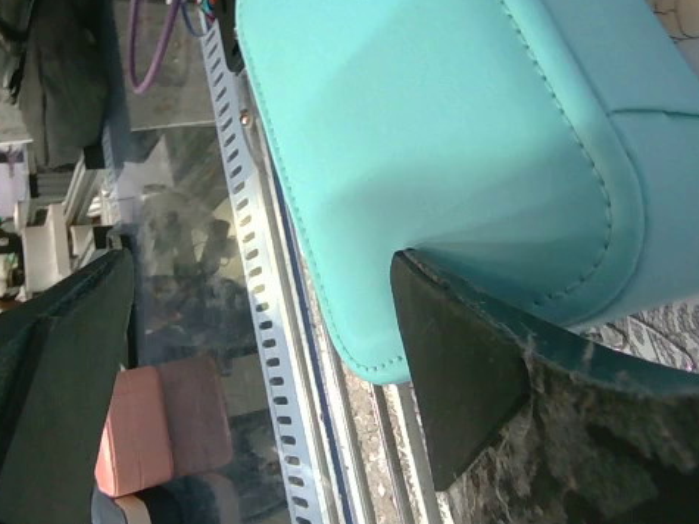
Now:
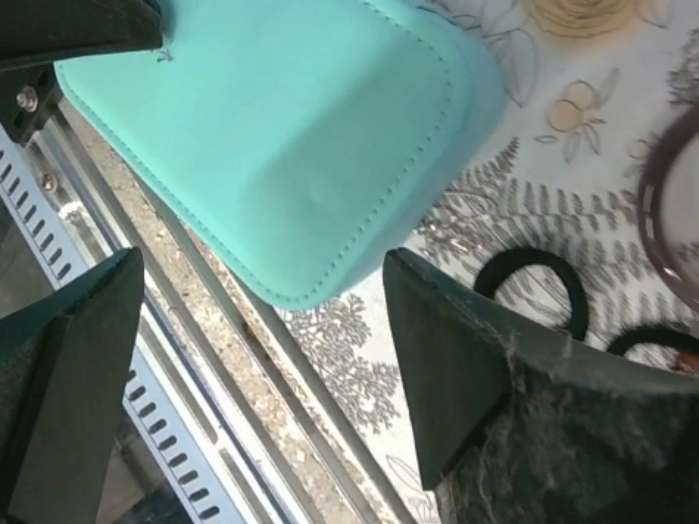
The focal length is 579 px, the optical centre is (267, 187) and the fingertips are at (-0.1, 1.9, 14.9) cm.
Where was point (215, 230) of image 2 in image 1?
[311, 237]
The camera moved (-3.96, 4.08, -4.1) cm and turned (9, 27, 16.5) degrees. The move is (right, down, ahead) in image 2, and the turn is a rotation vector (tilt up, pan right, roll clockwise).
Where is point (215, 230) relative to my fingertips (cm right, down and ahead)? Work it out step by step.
In image 1: (311, 237)
Lens distortion: small
With the camera's turn undone = (311, 237) rotated by (-9, -27, -16.5) degrees = (55, 364)
Parallax in x = 55 - 215 = -160 px
Pixels from centre = 55 - 267 = -212 px
Depth = (focal length * move right - pixels from centre * move ahead) / parallax = (579 * (-3.96) - (-212) * (-4.1)) / (-160) = (-2292.84 - 869.2) / (-160) = -3162.04 / (-160) = 19.8 cm
Right of the camera = (x - centre x) * depth / focal length = (215 - 267) * 19.8 / 579 = -1.8 cm
Down from the camera = (y - centre y) * depth / focal length = (230 - 187) * 19.8 / 579 = 1.5 cm
From the fingertips = (right, down, depth) - fingertips = (-1.8, 1.5, 19.8) - (-0.1, 1.9, 14.9) = (-1.7, -0.4, 4.9) cm
If I closed now, would that point be between the fingertips? no
